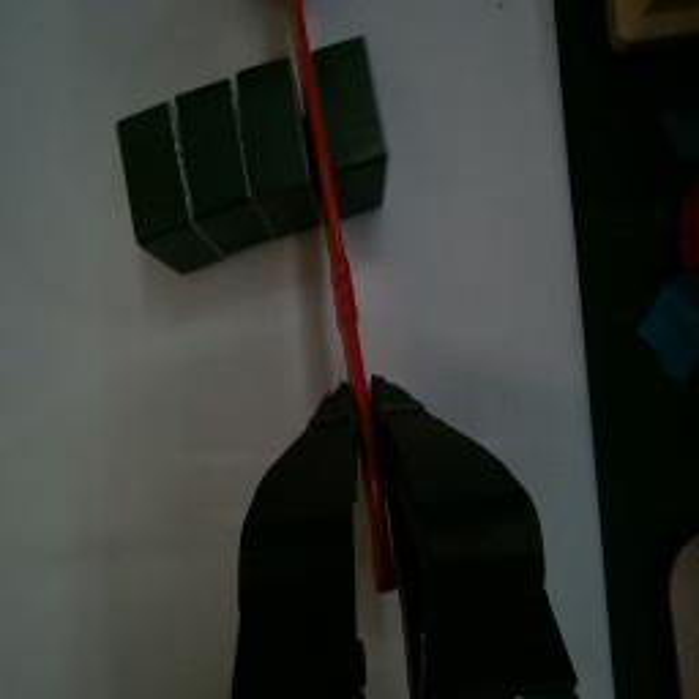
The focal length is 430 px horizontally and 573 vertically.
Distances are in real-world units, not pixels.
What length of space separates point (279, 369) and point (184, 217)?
56mm

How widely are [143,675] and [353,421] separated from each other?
0.407 feet

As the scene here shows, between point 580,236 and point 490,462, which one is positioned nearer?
point 490,462

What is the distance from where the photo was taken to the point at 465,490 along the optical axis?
79 mm

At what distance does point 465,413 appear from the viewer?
16.4 centimetres

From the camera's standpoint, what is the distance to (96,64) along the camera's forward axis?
178 mm

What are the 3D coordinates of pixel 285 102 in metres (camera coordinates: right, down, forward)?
(-0.021, -0.059, 0.135)

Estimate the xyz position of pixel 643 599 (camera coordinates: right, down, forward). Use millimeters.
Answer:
(107, 69, 155)

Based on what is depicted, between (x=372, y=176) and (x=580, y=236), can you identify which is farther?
(x=580, y=236)

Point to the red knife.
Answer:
(334, 252)

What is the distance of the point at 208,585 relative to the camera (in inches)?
6.40

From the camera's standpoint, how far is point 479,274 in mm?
167

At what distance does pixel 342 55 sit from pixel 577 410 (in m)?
0.128

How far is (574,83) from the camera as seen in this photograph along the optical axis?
17.0 cm

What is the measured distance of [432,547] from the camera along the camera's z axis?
0.237ft

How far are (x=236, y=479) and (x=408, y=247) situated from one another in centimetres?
9.5

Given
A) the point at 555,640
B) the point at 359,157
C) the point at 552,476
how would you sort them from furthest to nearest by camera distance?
the point at 552,476 > the point at 359,157 > the point at 555,640

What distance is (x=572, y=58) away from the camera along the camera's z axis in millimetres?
171
